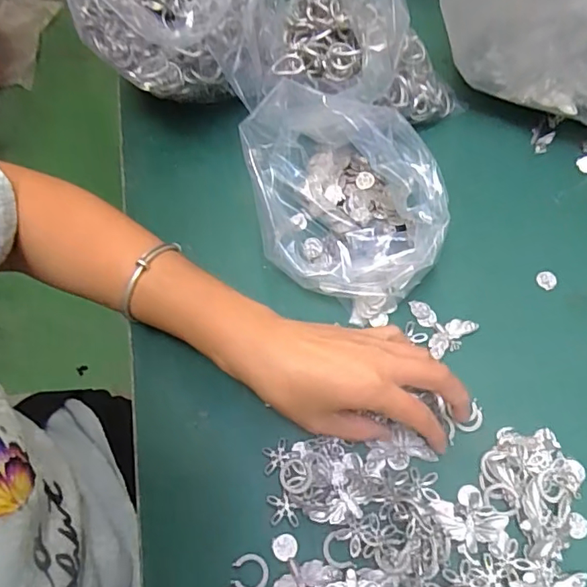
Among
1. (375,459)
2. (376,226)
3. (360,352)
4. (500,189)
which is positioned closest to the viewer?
(360,352)

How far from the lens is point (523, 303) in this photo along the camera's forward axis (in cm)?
40.4

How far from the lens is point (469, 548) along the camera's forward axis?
12.68 inches

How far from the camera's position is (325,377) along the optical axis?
29.7 cm

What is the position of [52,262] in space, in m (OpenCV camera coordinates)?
(-0.160, -0.020, 0.345)

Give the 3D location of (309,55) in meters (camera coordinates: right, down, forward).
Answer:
(0.013, -0.188, 0.410)

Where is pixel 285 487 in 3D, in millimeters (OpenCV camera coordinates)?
(-5, 126, 335)

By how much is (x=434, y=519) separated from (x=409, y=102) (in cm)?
32.3

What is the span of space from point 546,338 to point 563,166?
0.556 feet

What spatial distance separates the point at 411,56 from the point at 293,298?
23.5 centimetres

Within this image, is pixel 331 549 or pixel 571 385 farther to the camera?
pixel 571 385

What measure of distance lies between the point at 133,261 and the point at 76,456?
0.175 meters

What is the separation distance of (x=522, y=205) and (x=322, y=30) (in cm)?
22.2

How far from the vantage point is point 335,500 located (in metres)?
0.331

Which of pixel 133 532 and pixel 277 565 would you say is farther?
pixel 133 532

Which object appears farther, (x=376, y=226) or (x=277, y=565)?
(x=376, y=226)

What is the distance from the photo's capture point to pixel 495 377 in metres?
0.378

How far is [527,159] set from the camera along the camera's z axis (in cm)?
46.6

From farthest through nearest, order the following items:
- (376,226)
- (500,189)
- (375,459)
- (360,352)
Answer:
(500,189) > (376,226) > (375,459) > (360,352)

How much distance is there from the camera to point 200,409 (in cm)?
36.0

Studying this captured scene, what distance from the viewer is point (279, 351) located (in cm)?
30.3

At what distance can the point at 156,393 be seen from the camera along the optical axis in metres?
0.362

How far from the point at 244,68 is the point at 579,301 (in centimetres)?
32.9
